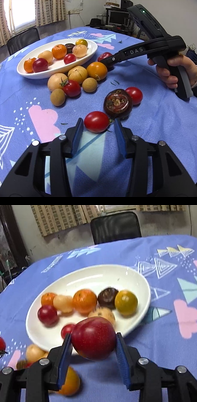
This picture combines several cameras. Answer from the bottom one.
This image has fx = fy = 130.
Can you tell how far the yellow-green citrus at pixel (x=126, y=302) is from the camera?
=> 20 cm.
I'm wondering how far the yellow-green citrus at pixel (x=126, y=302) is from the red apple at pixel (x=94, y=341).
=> 11 cm.
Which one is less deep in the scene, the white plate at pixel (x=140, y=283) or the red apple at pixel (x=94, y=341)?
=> The red apple.
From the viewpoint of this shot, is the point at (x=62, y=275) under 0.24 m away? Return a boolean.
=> False
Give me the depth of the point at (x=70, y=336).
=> 11 cm.
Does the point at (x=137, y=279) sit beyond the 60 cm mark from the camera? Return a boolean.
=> False
